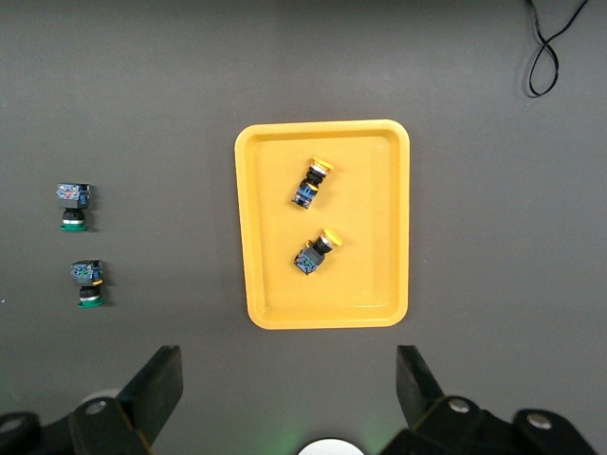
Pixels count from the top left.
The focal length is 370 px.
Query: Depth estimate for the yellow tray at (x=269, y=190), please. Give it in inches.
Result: 23.5 in
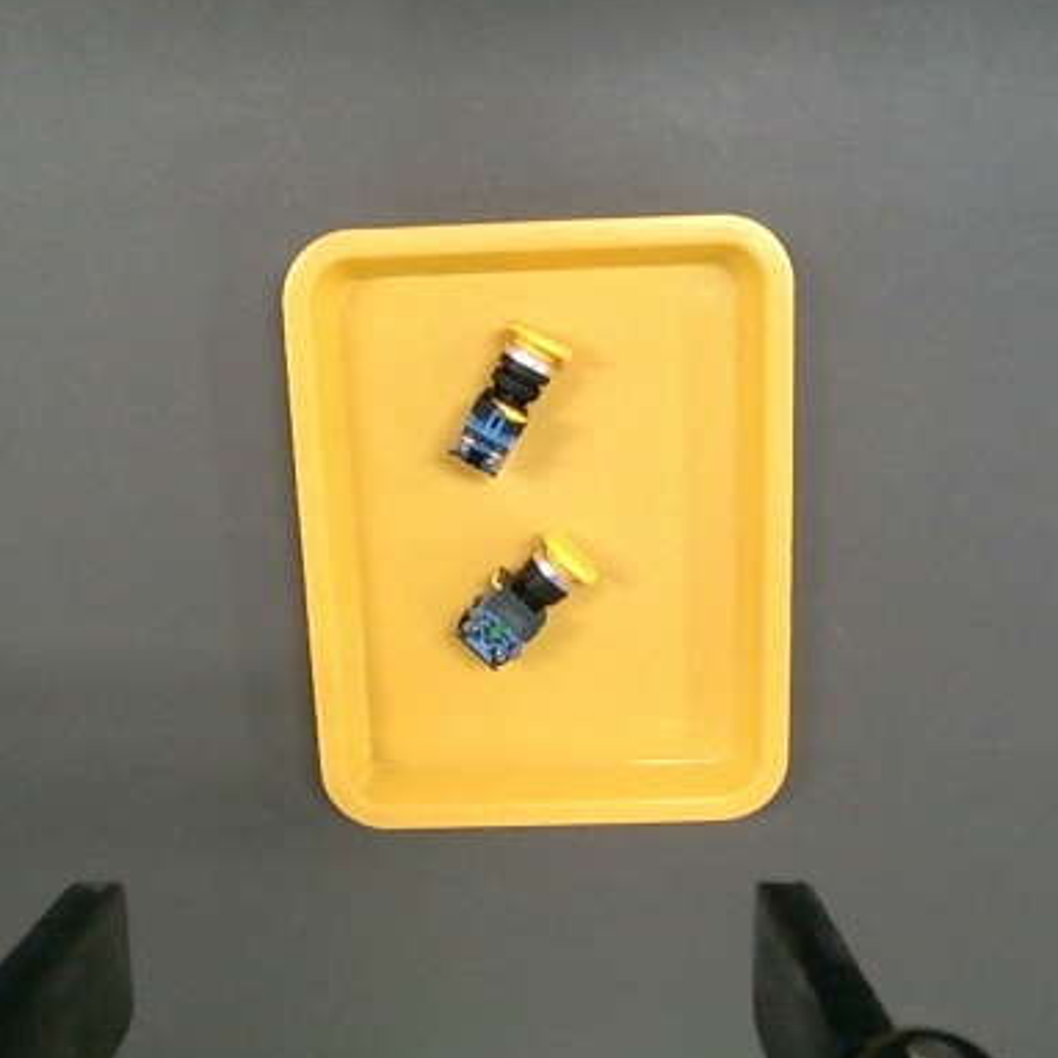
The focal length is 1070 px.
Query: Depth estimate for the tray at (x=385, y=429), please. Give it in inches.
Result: 23.4 in
